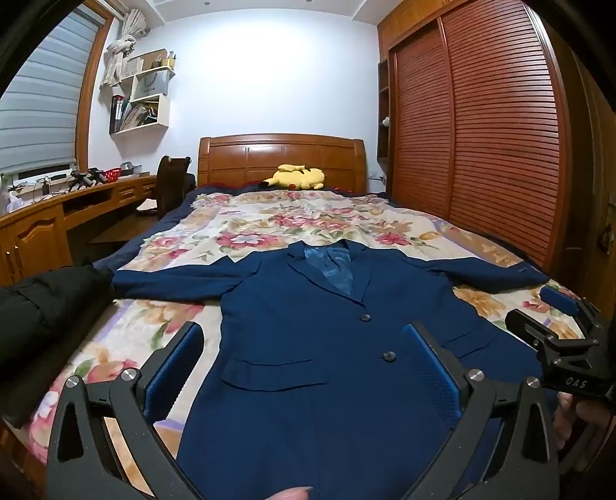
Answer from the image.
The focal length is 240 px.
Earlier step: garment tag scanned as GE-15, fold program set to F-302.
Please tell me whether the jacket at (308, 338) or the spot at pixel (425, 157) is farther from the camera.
spot at pixel (425, 157)

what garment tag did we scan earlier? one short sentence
The garment tag was GE-15.

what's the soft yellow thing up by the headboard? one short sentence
It's a yellow plush toy.

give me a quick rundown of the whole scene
A bedroom with a navy jacket laid out, arms spread, on a bed with a floral cover. A wooden desk and wall shelves are on the left, and a reddish-brown wardrobe is on the right. Black gripper jaws with blue pads show at the bottom and right, and a yellow plush sits by the headboard.

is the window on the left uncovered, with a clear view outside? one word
No

